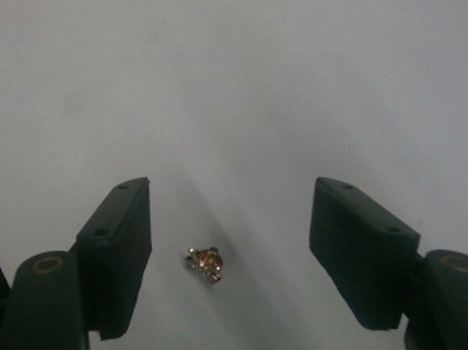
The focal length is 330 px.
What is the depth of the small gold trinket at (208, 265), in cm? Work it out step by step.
True span: about 1.4 cm
Opposite edges: (187, 265), (221, 265)
Span in pixels = 221 - 187 = 34 px
Distance from the camera = focal length * true span / span in pixels = 330 * 1.4 / 34 = 13.6 cm
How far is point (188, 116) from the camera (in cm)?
14.8
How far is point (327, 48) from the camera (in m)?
0.15
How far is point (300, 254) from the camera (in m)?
0.14
